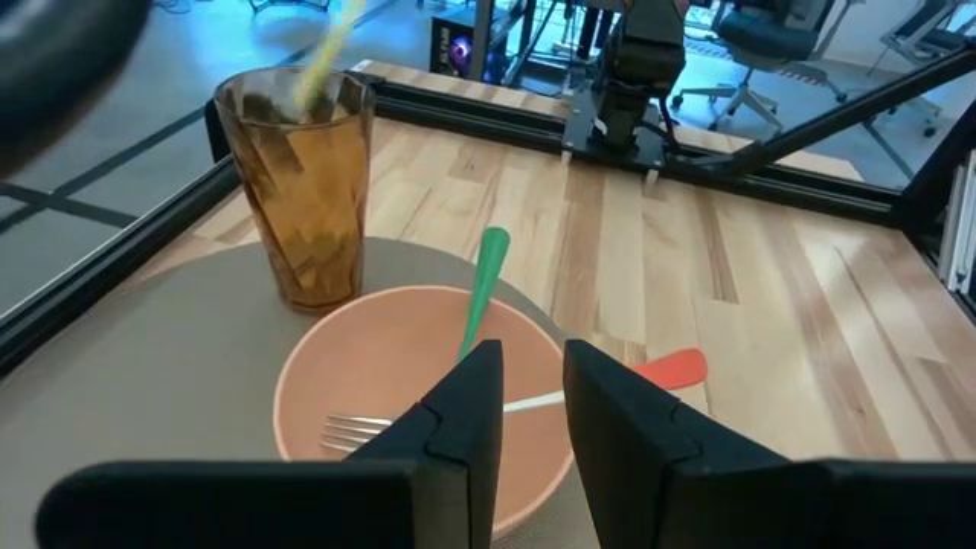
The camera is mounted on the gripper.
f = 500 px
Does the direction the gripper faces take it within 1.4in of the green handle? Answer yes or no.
Yes
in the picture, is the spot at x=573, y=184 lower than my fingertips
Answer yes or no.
No
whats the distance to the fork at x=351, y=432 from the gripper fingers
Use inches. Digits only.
7.9
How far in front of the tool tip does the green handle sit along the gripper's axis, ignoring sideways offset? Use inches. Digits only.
7.5
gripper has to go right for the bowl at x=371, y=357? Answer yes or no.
No
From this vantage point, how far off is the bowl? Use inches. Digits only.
11.6
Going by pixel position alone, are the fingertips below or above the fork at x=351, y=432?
Above
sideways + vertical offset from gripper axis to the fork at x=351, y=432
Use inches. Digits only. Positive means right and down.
[-3.5, 4.7]
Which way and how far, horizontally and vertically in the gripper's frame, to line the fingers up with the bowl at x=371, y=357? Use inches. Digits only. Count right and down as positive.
[-3.2, 3.5]
